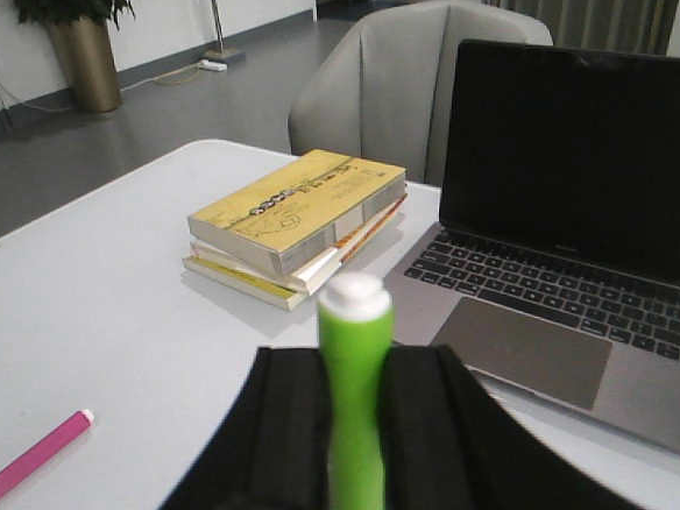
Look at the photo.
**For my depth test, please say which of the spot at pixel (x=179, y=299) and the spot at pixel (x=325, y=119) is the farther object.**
The spot at pixel (x=325, y=119) is further away.

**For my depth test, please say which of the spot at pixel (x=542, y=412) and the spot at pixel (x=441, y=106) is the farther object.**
The spot at pixel (x=441, y=106) is further away.

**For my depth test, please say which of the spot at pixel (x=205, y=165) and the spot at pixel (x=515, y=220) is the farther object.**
The spot at pixel (x=205, y=165) is further away.

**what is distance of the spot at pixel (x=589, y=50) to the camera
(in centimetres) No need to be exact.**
53 cm from the camera.

